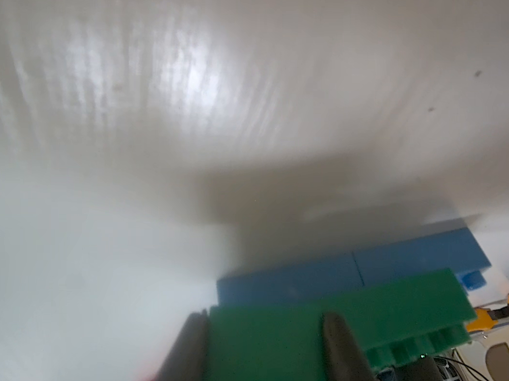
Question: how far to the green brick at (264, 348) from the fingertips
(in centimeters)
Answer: The green brick at (264, 348) sits 1.5 cm from the gripper's fingertips.

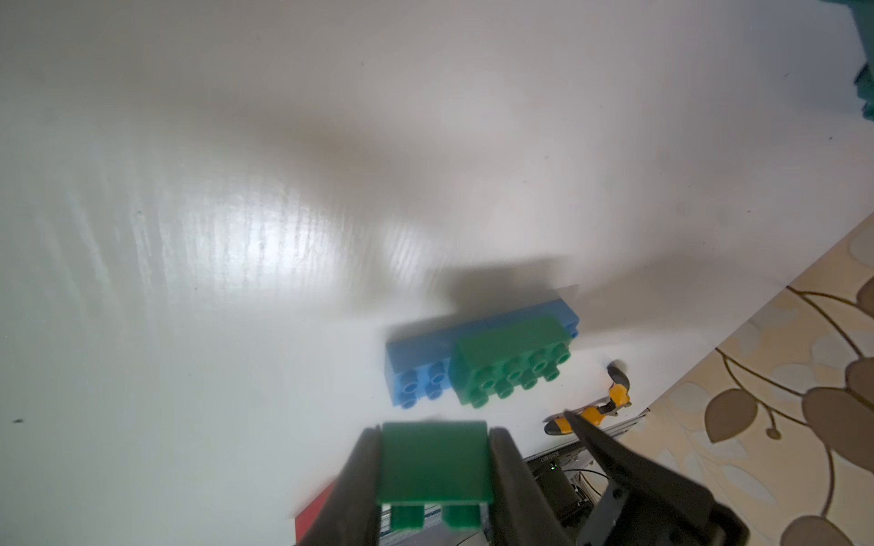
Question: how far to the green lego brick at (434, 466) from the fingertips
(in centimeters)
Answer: The green lego brick at (434, 466) sits 1.6 cm from the gripper's fingertips.

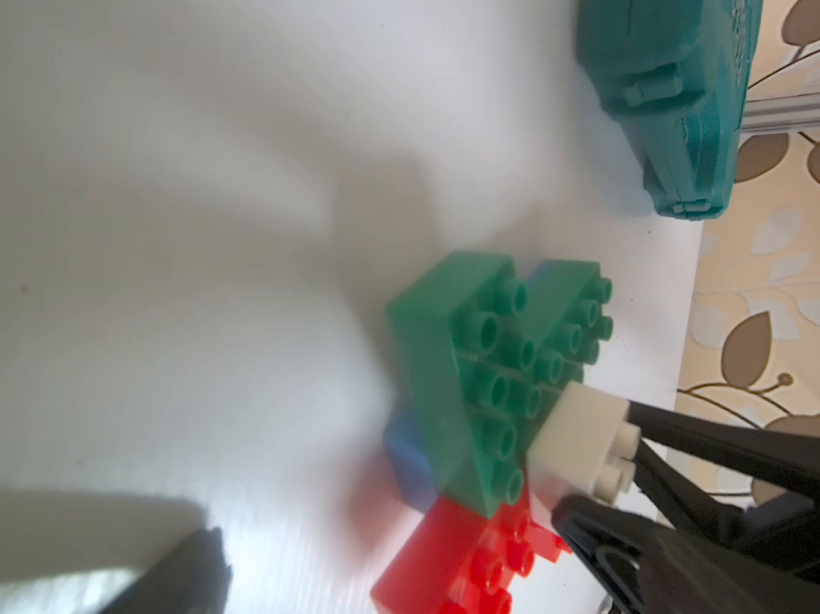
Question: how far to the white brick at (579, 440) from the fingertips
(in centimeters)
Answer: The white brick at (579, 440) sits 5.7 cm from the gripper's fingertips.

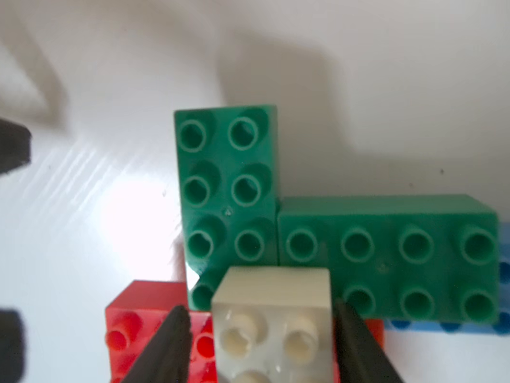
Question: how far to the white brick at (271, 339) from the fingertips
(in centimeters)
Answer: The white brick at (271, 339) sits 1.5 cm from the gripper's fingertips.

